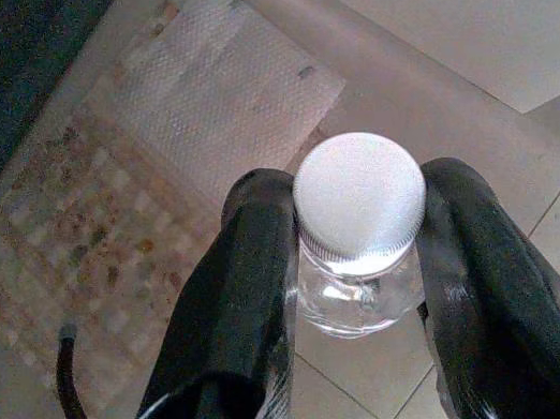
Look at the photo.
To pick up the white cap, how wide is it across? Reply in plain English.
Probably around 2.5 cm.
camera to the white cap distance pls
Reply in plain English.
The depth is 8.7 cm.
